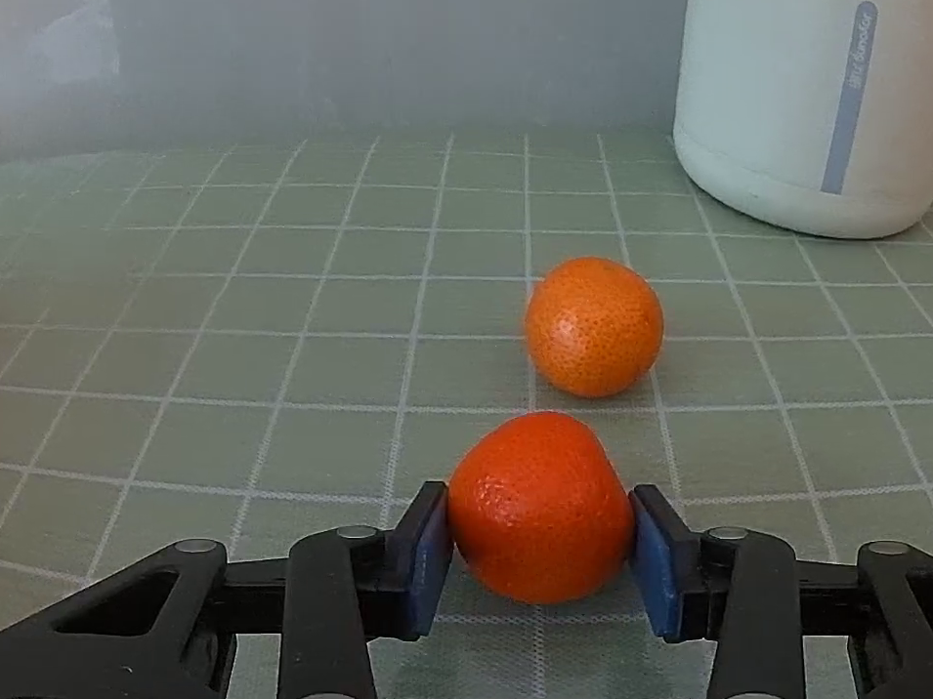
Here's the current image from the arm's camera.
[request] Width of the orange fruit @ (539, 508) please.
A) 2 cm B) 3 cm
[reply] B
